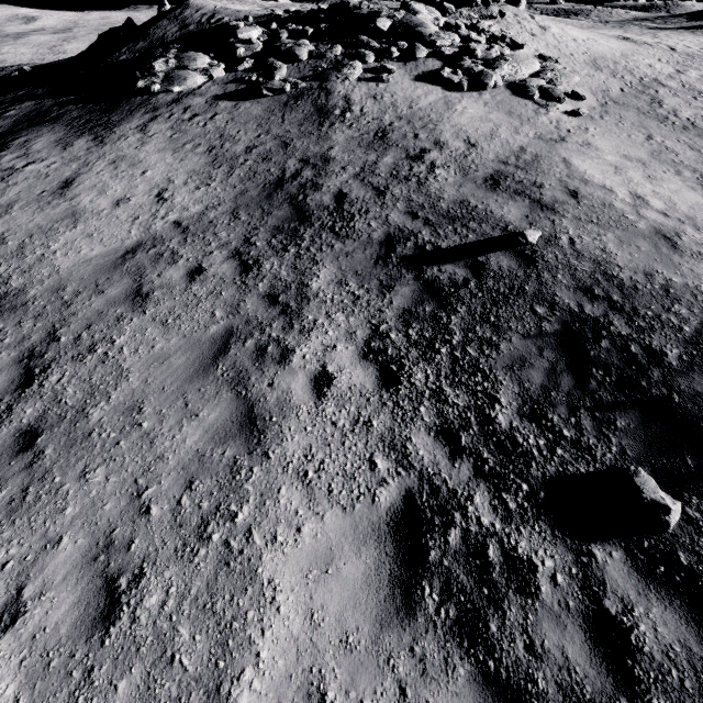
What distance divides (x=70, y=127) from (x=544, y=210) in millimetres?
15420

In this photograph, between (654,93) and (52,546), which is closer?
(52,546)

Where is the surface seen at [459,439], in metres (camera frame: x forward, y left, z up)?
(4.67, -1.44, -1.18)

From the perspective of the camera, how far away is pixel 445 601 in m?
3.44

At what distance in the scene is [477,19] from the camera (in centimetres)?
1858

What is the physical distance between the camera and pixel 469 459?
448 centimetres

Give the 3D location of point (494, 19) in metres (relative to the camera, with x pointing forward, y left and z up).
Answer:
(19.06, -7.77, 18.02)

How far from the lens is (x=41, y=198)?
933cm

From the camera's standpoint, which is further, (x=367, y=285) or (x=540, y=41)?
(x=540, y=41)

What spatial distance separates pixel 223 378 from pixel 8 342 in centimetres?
429

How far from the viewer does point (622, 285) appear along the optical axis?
255 inches

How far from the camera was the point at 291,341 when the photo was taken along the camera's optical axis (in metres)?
5.87

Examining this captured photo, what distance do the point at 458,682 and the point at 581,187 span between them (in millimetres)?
10588

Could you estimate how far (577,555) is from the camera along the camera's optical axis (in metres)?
3.76

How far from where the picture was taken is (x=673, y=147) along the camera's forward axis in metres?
11.5

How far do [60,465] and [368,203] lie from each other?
7.93 meters

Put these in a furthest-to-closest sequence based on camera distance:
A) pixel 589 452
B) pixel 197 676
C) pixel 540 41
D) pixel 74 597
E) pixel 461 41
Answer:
pixel 540 41
pixel 461 41
pixel 589 452
pixel 74 597
pixel 197 676

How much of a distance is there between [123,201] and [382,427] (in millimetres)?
9358

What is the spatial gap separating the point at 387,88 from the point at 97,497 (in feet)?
50.3

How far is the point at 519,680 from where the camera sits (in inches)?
120

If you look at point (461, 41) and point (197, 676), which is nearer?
point (197, 676)

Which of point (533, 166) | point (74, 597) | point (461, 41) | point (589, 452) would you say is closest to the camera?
point (74, 597)

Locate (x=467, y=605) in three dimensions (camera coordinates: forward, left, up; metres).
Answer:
(3.42, -1.13, -2.48)
